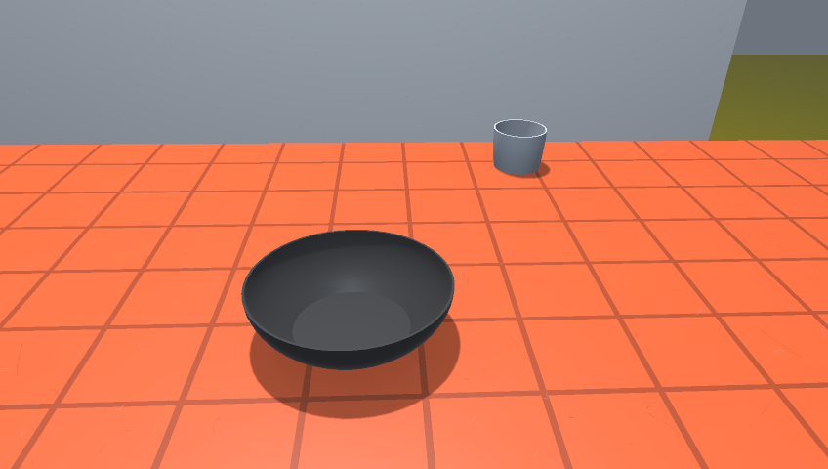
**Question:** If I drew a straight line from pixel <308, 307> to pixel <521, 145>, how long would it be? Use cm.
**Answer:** 22.8 centimetres.

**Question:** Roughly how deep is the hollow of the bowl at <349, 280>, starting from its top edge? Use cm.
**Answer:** 2.8 centimetres.

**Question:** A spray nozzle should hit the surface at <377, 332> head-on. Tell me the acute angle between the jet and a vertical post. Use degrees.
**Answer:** 0°.

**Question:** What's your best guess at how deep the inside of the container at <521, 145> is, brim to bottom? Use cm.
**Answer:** 2.9 centimetres.

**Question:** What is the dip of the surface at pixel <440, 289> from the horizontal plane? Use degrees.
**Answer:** 60°.

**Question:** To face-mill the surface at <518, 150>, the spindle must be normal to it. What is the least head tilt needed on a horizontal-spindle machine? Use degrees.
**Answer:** 3°.

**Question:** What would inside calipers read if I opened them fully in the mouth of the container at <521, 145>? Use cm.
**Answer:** 4.0 centimetres.

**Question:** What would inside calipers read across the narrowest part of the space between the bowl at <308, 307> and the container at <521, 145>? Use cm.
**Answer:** 17.3 centimetres.

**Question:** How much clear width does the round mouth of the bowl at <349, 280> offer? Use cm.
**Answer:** 10.0 centimetres.

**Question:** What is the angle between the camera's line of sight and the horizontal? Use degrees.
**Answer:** 30°.

